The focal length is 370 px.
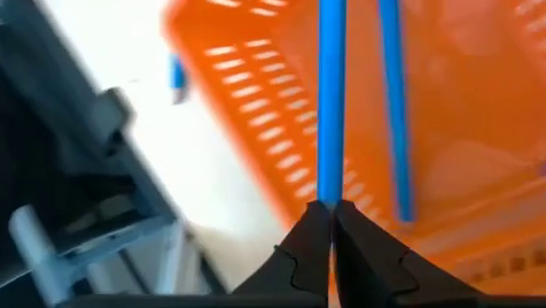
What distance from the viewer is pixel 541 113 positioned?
13.2 cm

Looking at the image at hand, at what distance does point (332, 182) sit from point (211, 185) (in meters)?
0.165

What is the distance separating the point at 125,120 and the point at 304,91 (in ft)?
0.497

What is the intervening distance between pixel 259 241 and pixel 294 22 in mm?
137

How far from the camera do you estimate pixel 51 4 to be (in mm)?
291

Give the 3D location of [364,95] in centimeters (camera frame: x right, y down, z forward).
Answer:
(4.3, -2.7, 17.0)

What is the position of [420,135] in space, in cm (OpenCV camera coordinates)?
(6.6, -0.8, 16.1)

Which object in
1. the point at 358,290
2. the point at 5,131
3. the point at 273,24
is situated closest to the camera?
the point at 358,290

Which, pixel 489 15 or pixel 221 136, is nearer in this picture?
pixel 489 15

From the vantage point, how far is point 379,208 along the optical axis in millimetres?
178

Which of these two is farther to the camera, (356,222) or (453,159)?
(453,159)

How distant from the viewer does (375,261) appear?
67 mm

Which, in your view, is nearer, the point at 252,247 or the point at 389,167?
the point at 389,167

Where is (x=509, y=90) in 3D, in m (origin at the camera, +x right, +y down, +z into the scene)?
(0.091, -0.025, 0.136)

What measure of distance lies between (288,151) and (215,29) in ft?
0.212

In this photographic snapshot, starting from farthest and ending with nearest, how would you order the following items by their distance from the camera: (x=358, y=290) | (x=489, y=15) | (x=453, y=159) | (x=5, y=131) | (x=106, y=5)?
1. (x=5, y=131)
2. (x=106, y=5)
3. (x=453, y=159)
4. (x=489, y=15)
5. (x=358, y=290)

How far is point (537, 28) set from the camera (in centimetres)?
12.4

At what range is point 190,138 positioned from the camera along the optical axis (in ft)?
0.815

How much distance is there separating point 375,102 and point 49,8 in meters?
0.270

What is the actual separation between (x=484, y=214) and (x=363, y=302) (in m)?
0.112

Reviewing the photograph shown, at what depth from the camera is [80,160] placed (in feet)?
2.126

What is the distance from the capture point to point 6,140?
0.627 meters

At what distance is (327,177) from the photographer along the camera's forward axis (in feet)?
0.317
